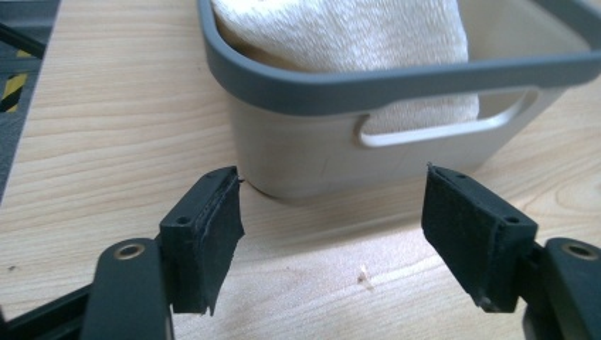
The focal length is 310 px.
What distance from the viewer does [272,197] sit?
17.5cm

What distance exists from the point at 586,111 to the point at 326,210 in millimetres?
249

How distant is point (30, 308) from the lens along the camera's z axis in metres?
0.131

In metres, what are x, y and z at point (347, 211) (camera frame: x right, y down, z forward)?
(0.027, 0.023, 0.174)

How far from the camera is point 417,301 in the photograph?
0.489ft

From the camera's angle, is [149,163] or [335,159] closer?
[335,159]

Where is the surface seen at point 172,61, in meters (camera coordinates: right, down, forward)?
(-0.099, -0.084, 0.237)

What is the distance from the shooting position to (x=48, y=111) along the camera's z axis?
7.68 inches

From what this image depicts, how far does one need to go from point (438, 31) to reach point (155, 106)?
6.94 inches

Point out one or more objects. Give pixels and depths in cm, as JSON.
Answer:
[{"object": "towel", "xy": [347, 31], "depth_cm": 11.8}]

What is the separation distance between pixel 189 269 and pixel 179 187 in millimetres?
113

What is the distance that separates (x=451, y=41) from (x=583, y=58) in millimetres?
54

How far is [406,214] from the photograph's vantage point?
0.581 ft

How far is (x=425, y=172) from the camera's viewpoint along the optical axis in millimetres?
183

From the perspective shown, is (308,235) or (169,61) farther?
(169,61)

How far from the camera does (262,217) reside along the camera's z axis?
167 mm

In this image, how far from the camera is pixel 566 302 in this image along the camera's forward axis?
0.172ft

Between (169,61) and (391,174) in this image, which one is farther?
(169,61)
